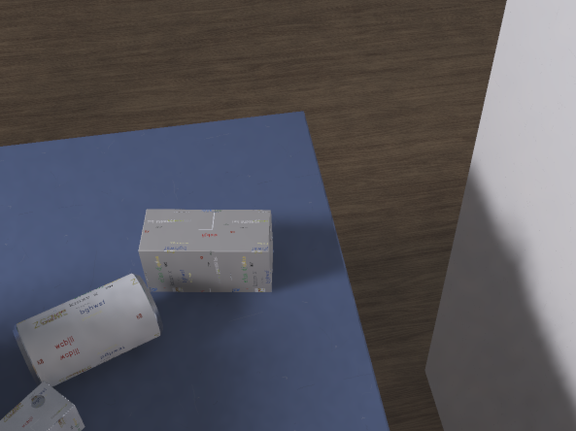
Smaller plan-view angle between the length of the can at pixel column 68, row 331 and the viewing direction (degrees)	61
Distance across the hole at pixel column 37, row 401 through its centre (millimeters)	13
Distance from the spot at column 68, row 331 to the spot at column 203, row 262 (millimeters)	142
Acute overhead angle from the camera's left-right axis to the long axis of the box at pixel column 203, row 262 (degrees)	1
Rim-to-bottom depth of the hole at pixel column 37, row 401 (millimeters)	4
